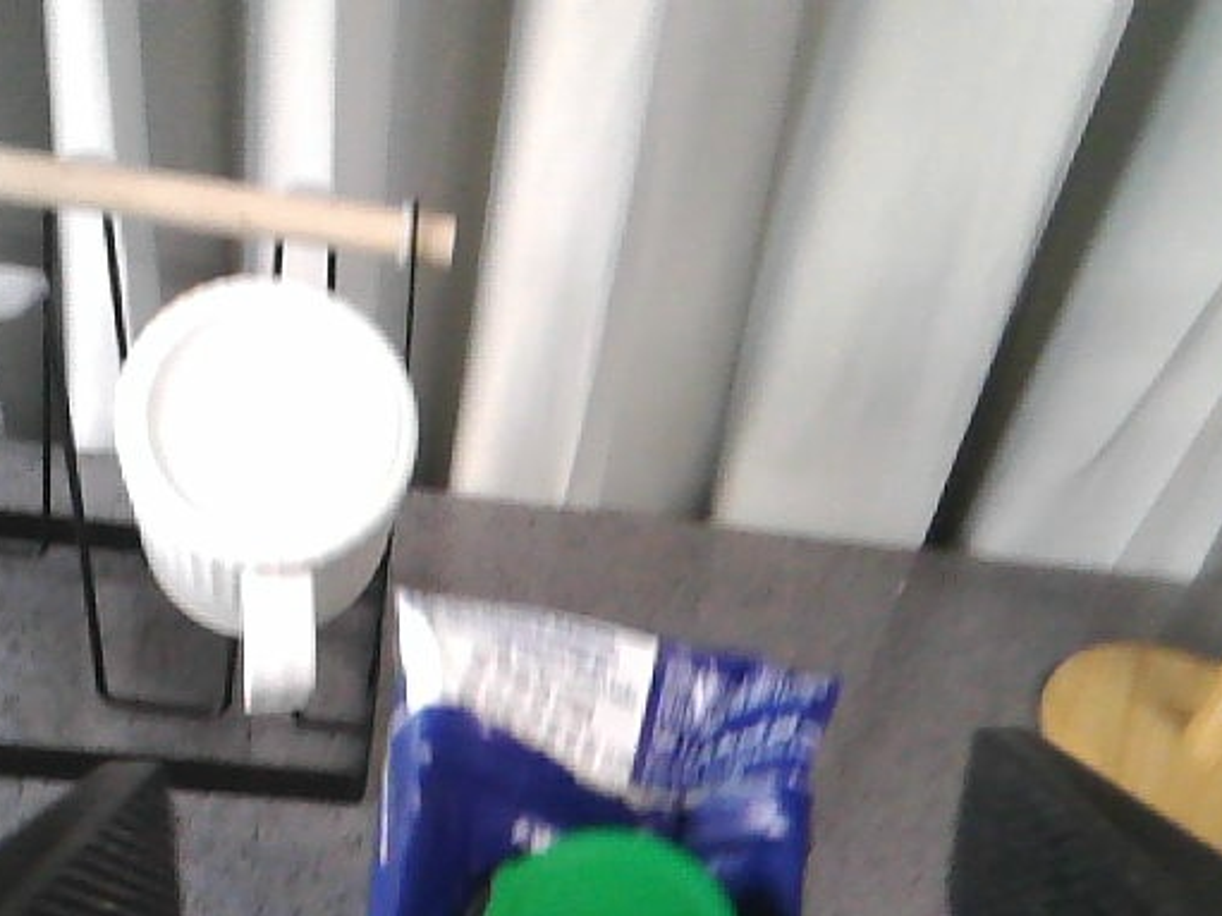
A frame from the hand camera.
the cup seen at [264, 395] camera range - 30.8 cm
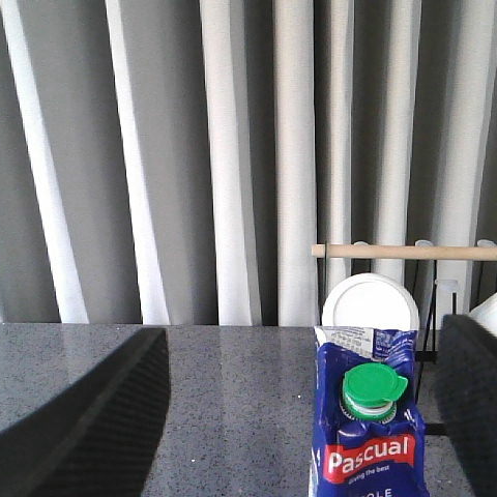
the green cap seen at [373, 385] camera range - 27.8 cm
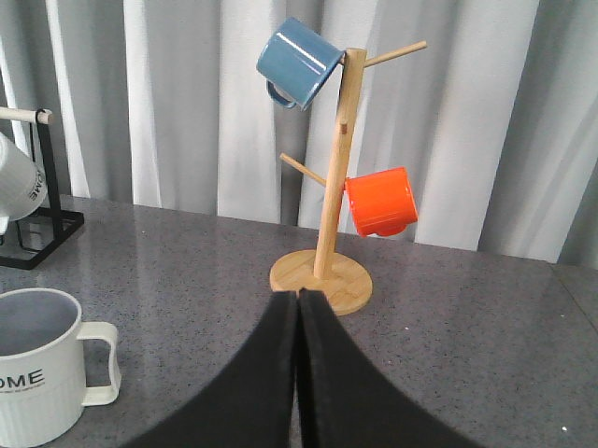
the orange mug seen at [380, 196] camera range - 50.1 cm
